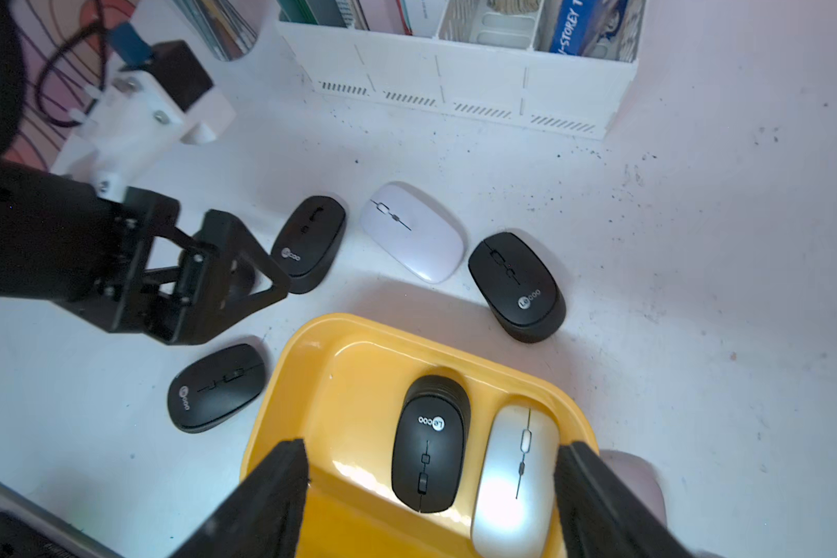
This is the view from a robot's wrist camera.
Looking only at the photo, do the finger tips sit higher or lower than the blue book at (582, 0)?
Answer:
lower
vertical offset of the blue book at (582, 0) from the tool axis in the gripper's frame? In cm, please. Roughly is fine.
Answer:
up by 14 cm
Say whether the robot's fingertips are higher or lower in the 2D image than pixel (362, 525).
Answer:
higher
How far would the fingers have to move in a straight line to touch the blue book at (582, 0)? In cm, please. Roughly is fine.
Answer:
32 cm
